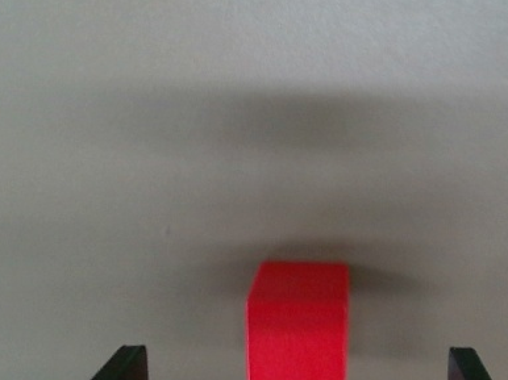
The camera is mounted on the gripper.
How far should I advance the hand so its fingertips are level with the deep red cube (m)? Return JSON.
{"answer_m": 0.079}
sideways offset the deep red cube vs gripper
(in m) Return JSON. Count right as positive.
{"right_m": -0.007}
